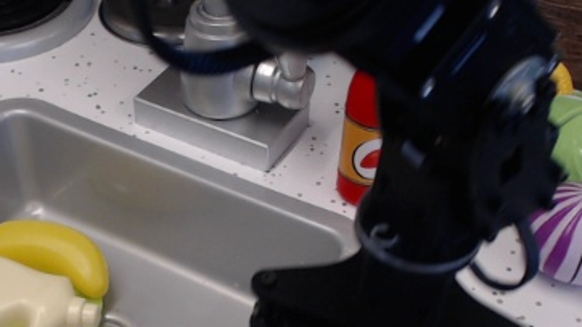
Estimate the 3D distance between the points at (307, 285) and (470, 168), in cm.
9.8
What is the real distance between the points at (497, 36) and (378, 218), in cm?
8.8
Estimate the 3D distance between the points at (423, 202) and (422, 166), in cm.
1.1
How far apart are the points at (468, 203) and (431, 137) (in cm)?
2.3
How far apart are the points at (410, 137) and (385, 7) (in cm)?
9.6
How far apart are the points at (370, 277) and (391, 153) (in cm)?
4.6
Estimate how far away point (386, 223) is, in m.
0.303
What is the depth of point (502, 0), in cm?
22.1
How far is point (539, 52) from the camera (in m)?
0.244
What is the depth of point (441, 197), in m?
0.276
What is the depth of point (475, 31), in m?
0.223
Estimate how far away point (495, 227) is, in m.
0.288
